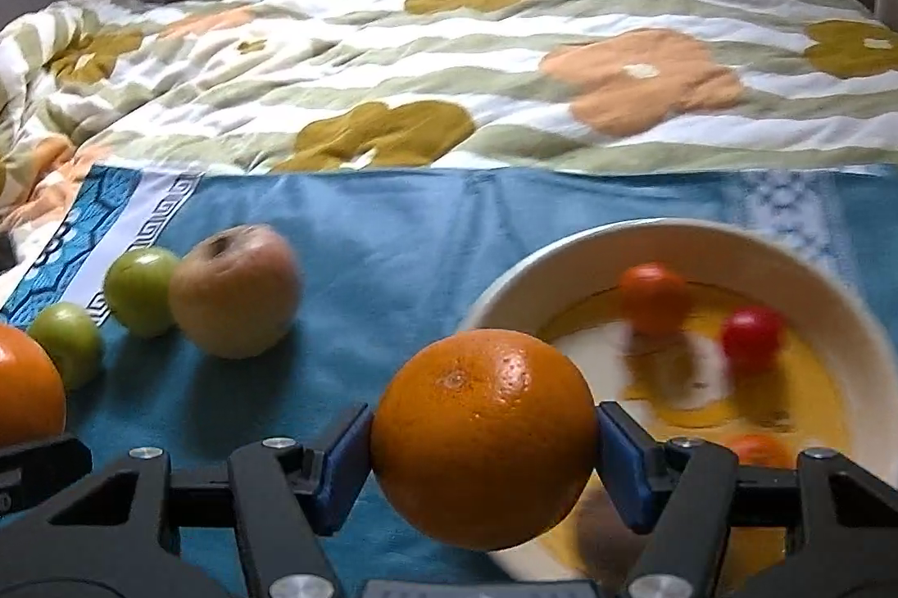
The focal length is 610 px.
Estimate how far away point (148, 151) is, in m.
0.920
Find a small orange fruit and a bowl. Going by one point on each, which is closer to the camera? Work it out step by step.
Small orange fruit: at (653, 299), depth ≈ 27.4 cm
Bowl: at (873, 356), depth ≈ 23.5 cm
Compare the depths: 23.5 < 27.4
Answer: bowl
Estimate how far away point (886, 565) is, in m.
0.053
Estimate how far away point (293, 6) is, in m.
1.179
